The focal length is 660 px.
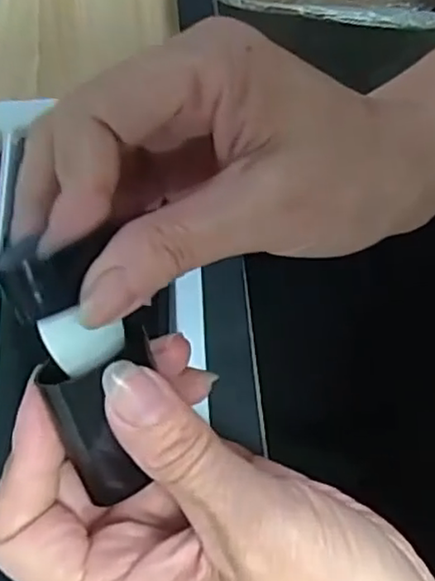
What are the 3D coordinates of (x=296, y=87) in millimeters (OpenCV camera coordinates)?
(22, -58, 183)

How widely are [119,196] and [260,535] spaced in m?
0.110

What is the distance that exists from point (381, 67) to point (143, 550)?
0.426 meters

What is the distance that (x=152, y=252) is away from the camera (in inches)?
7.05

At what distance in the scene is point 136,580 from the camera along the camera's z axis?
0.181 meters

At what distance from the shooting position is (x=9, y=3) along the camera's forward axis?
0.403 metres

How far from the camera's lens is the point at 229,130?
0.184m

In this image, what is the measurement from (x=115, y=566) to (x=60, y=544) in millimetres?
16

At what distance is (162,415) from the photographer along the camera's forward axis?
187mm

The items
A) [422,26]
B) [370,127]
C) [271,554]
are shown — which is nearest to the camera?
[271,554]

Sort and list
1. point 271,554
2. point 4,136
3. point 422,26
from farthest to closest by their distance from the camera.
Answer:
point 422,26 > point 4,136 > point 271,554

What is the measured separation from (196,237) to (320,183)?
39 millimetres

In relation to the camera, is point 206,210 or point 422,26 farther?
point 422,26

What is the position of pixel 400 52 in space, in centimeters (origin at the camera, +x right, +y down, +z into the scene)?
(14.1, -18.3, 49.0)

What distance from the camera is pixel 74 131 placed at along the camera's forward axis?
0.173 metres

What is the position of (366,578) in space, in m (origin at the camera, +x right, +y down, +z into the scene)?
(0.039, 0.074, 0.176)

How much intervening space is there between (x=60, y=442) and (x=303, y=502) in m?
0.069

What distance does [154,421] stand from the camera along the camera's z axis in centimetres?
18.5

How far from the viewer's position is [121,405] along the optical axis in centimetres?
18.4

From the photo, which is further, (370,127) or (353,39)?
(353,39)

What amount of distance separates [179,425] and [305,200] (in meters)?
0.072

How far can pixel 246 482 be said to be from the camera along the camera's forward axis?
18.1 centimetres

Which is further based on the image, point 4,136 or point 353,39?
point 353,39
